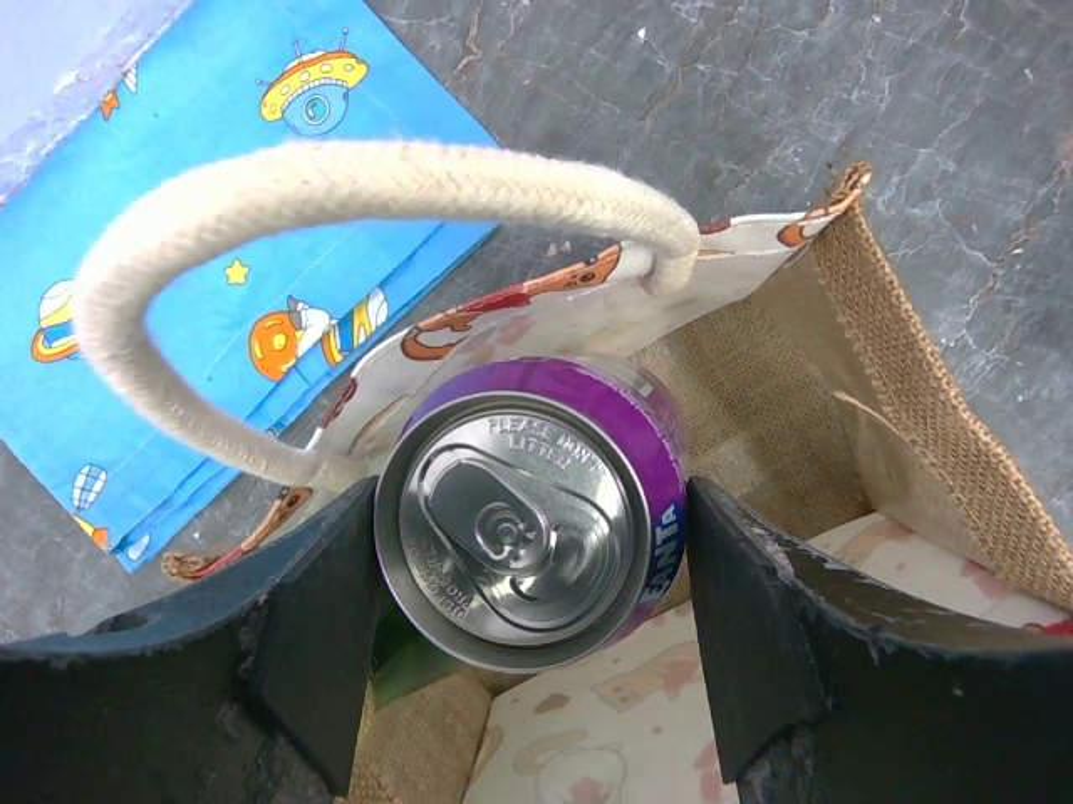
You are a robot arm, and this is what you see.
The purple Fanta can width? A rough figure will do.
6 centimetres.

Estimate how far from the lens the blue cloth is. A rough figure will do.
32 centimetres.

